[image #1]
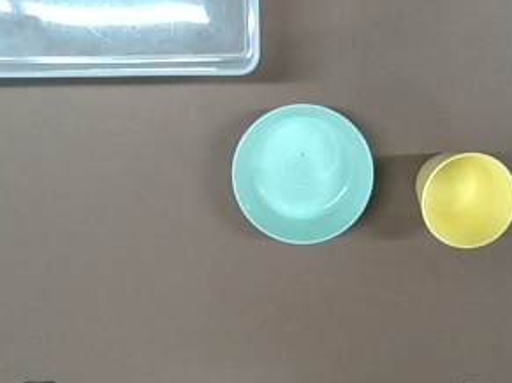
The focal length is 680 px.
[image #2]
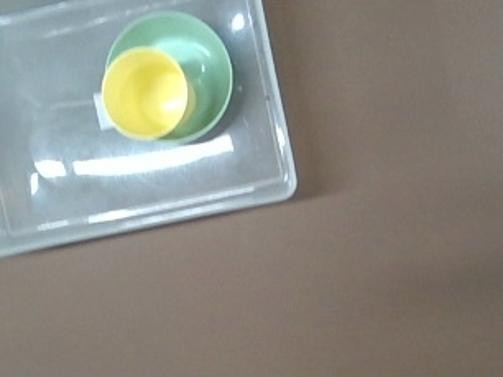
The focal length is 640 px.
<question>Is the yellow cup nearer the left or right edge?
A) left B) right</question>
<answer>A</answer>
